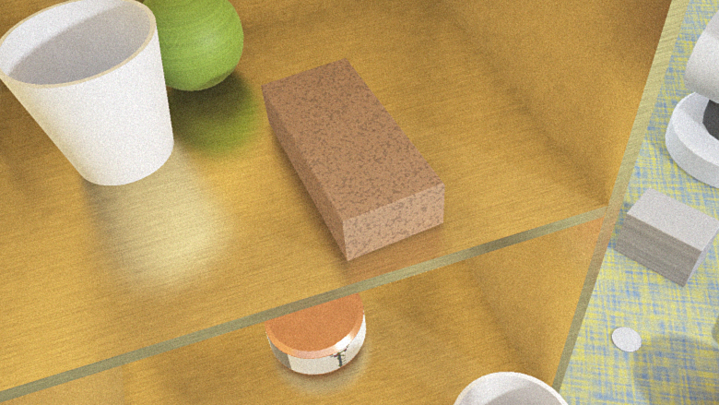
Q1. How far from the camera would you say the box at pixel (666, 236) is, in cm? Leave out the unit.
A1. 57.5

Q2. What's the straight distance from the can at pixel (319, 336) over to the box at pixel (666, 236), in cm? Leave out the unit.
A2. 31.3

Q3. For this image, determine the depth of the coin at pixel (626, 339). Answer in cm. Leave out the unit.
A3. 56.2

